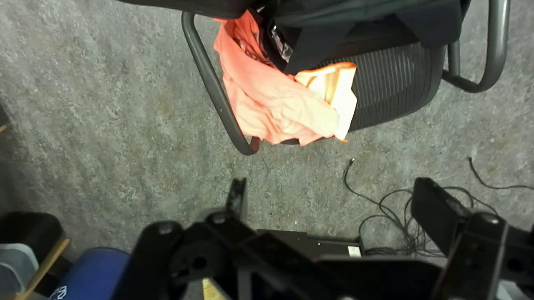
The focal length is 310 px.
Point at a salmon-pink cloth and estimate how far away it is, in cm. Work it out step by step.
Position in the image: (282, 111)
Endpoints: (216, 39), (309, 142)
Size in pixels = sqrt((309 - 216)**2 + (142 - 39)**2) = 139 px
Real size ~ 39.6 cm
Distance = focal length * real size / size in pixels = 310 * 39.6 / 139 = 88.3 cm
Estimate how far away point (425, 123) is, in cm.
142.9
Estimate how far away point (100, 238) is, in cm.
199.1
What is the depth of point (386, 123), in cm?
143.8
